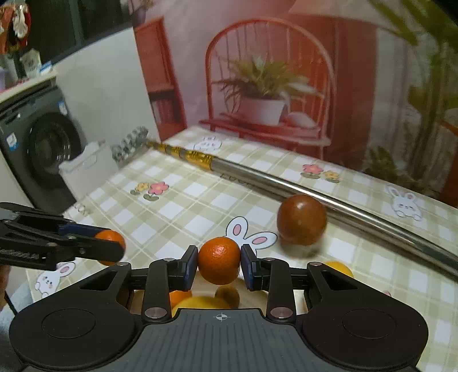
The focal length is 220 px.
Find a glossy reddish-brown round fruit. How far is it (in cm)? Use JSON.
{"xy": [301, 219], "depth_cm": 23.4}
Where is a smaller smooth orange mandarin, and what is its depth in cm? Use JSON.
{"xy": [218, 265], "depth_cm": 12.7}
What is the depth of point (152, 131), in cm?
94.0
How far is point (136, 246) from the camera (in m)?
0.30
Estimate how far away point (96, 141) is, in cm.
121.2
